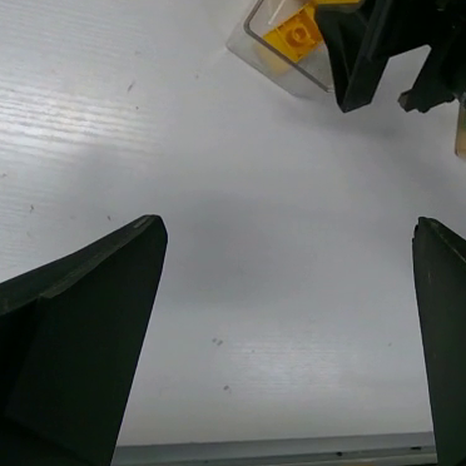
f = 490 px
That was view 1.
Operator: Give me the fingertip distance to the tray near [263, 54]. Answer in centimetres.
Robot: About 26.8 centimetres
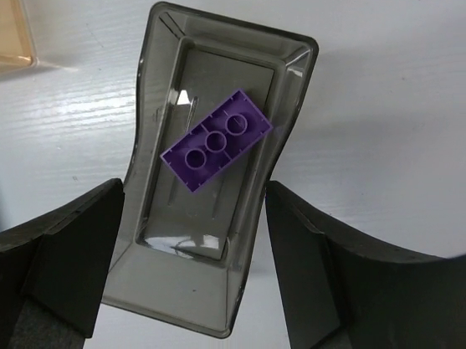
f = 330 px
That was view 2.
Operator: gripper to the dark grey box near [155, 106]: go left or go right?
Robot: Left
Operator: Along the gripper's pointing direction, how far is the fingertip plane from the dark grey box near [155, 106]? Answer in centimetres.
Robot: About 6.1 centimetres
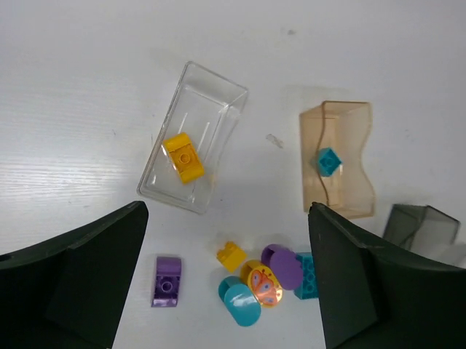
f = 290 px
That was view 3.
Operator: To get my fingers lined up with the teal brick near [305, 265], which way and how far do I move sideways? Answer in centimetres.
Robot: Right: 11.2 centimetres
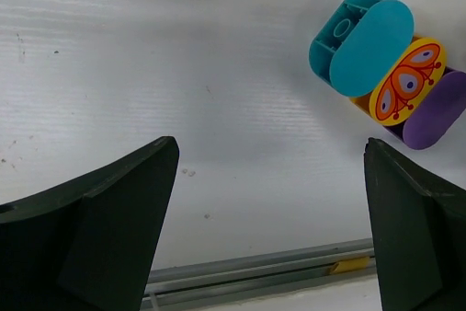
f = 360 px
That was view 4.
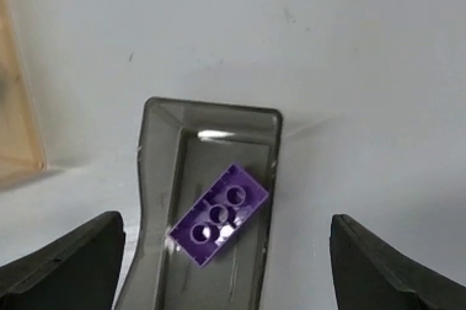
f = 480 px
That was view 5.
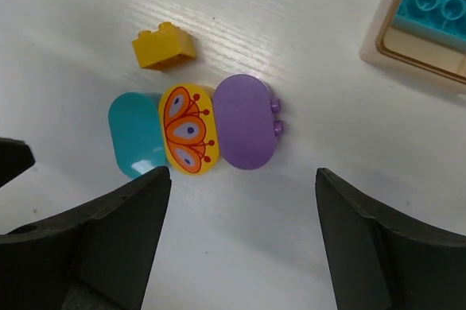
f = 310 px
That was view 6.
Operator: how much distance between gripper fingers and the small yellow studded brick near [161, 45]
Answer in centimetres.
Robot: About 10.9 centimetres
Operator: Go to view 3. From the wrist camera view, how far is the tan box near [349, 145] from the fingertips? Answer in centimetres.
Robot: About 35.4 centimetres
